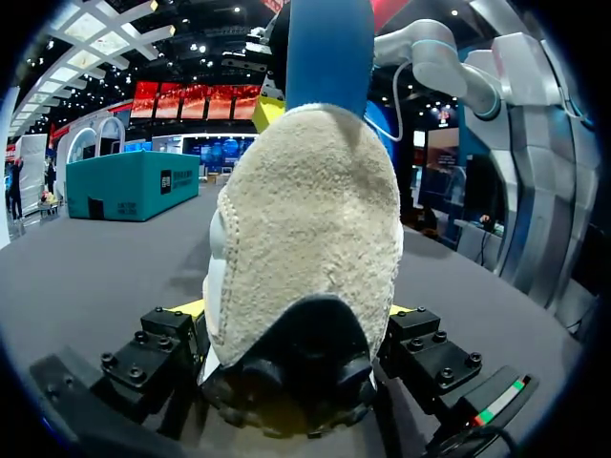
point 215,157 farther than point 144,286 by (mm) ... 5290
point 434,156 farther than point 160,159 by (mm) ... 2948
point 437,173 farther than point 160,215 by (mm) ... 2889
